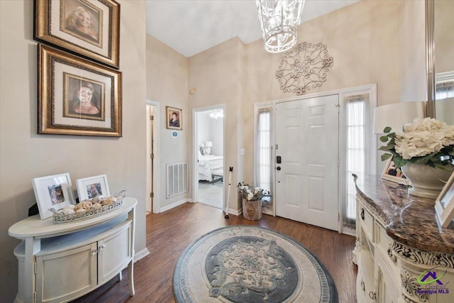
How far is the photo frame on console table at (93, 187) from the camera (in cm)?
142.5
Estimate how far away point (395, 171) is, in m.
1.41
